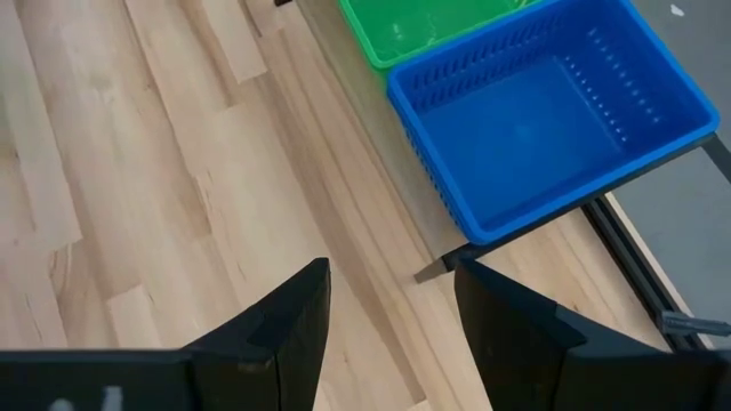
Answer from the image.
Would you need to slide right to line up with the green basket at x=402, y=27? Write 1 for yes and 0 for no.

1

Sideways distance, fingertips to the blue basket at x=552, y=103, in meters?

0.127m right

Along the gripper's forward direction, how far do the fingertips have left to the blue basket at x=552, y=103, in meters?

Around 0.183m

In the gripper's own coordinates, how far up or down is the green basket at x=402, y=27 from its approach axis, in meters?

0.088m up

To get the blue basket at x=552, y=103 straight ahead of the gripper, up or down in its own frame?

Up

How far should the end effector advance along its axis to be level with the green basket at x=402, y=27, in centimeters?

Around 24.0cm

